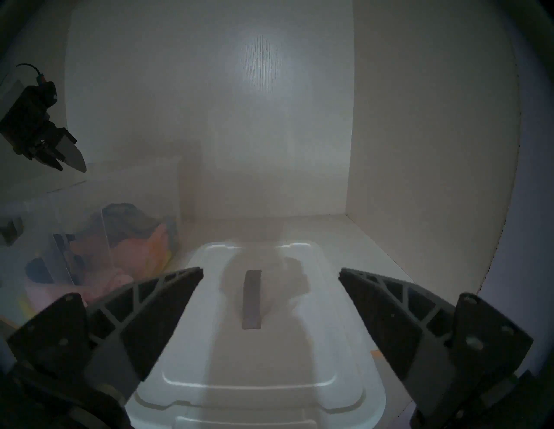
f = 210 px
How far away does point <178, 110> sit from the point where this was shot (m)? Around 0.609 m.
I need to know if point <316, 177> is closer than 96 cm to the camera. Yes.
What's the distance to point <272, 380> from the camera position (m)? It's about 0.214 m away.
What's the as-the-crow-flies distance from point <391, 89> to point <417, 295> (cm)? Best guess: 50.9 cm.
